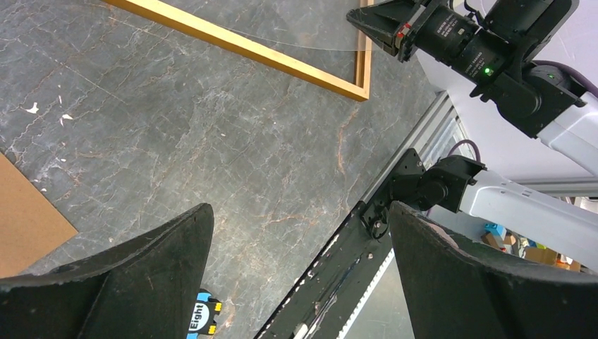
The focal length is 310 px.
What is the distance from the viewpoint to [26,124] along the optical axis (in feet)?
0.909

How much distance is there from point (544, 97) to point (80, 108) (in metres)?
0.488

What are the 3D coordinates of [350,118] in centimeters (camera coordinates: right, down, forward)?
(7.9, -8.9, 52.3)

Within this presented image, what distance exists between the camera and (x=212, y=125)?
1.248 feet

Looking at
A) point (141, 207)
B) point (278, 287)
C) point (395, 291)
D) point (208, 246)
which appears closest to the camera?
point (208, 246)

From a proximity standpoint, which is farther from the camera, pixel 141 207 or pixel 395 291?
pixel 395 291

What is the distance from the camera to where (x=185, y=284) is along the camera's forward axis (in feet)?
0.366

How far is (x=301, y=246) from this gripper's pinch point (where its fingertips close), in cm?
31.0

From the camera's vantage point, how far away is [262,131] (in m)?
0.421

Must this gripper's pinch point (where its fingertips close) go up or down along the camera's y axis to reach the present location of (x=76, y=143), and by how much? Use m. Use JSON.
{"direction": "up", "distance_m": 0.045}

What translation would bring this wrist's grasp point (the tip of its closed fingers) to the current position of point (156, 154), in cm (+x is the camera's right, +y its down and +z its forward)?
(-16.3, -3.7, 19.1)

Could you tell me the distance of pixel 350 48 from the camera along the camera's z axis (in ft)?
1.749

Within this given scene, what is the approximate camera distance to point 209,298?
0.350 meters

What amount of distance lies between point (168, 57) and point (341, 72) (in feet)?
0.915

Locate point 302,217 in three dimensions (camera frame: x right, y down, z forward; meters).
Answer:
(-0.002, 0.069, 0.450)

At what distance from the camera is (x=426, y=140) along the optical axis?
650 millimetres

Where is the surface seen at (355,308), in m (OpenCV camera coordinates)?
(0.085, 0.226, 0.495)

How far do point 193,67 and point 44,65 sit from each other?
0.468 feet

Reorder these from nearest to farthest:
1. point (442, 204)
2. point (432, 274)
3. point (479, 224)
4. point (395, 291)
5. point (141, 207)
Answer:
point (432, 274) → point (141, 207) → point (442, 204) → point (395, 291) → point (479, 224)

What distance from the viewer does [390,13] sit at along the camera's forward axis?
1.323 feet

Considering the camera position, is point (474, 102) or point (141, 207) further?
point (474, 102)

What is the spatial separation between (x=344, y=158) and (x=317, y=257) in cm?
16.5

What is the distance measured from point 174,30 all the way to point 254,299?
35.0 centimetres

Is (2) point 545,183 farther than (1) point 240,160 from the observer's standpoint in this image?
Yes

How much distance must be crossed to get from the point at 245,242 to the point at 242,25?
292mm

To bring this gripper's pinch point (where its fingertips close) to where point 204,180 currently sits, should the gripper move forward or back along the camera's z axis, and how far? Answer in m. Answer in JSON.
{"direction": "forward", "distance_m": 0.220}

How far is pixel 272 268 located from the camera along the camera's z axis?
0.416 meters
